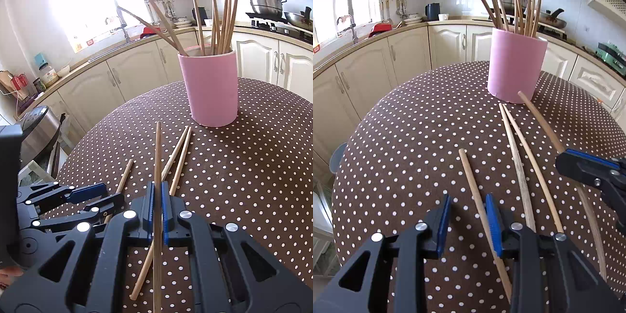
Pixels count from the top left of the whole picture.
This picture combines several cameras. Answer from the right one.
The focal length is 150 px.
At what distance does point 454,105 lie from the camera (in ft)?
0.655

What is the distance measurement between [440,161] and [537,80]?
0.184 metres

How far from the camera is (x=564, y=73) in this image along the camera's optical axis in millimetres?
728

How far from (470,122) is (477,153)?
0.048m

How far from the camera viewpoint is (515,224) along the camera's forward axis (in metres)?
0.078

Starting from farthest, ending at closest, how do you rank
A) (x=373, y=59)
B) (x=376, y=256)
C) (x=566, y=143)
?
(x=373, y=59), (x=566, y=143), (x=376, y=256)

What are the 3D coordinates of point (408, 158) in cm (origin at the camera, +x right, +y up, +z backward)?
(-6.4, -0.2, -14.8)

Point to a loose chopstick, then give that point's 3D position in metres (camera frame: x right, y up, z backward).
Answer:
(473,188), at (0.004, -0.028, -0.129)

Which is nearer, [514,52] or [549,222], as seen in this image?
[549,222]

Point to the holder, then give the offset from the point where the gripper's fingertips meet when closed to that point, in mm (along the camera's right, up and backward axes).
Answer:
(515, 66), offset (63, 158, -33)

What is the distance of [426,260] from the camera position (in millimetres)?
94

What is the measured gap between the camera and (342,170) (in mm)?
135

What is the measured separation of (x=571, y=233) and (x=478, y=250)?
0.092 metres

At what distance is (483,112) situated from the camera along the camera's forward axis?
0.630 feet

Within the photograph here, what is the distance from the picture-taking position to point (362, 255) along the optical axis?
0.046m

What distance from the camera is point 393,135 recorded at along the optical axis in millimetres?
167

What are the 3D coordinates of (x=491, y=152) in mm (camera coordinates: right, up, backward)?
(23, 5, -155)

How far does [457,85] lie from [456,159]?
0.155 metres

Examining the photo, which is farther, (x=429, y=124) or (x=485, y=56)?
(x=485, y=56)
